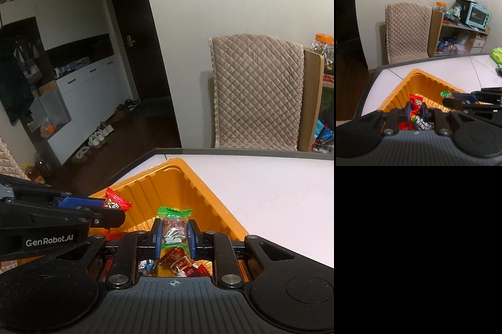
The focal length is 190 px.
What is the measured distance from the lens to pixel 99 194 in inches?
9.33

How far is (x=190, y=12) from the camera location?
30.84 inches

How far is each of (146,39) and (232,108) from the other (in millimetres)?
2186

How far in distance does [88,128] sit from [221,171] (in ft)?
7.165

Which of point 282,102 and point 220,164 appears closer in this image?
point 220,164

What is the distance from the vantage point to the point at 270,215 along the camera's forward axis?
234mm

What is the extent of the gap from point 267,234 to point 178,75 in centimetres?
107.8

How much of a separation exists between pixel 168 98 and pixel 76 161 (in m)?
1.603

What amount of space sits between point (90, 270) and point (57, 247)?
4.6cm

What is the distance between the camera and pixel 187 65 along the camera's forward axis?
1016mm

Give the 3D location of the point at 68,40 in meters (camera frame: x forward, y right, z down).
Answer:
(1.622, -1.135, -1.453)

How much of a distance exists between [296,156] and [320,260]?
211 mm

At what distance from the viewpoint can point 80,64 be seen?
200.4 centimetres

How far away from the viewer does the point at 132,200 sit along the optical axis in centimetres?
25.5

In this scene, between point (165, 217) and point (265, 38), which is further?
point (265, 38)

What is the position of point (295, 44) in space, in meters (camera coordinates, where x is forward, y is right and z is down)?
(0.561, 0.546, -0.547)

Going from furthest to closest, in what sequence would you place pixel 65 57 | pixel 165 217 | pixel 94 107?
pixel 94 107
pixel 65 57
pixel 165 217

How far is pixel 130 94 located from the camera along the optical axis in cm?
284.6

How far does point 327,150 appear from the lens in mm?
668

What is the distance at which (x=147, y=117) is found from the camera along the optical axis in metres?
2.456

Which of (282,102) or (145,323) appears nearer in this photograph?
(145,323)

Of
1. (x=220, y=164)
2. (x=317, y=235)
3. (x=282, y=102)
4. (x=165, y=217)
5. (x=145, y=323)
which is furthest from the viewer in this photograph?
(x=282, y=102)

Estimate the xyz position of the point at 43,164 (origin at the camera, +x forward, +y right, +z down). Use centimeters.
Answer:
(179.3, -136.0, -4.2)
